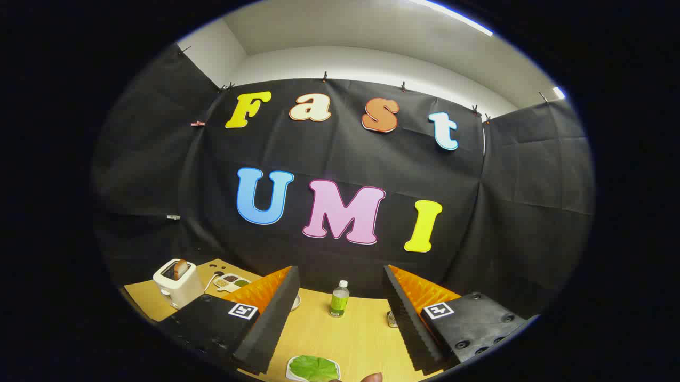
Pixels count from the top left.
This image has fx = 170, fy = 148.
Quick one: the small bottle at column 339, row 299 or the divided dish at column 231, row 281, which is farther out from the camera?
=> The divided dish.
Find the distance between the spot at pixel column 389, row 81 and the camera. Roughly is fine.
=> Around 90 centimeters.
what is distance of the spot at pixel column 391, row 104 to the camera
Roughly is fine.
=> Around 82 centimeters.
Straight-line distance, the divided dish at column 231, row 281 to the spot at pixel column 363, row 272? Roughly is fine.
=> Around 66 centimeters.
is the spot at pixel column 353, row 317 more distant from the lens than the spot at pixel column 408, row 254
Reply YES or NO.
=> NO.
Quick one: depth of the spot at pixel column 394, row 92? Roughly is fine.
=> Around 84 centimeters.
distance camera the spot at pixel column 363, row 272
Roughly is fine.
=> Around 77 centimeters.
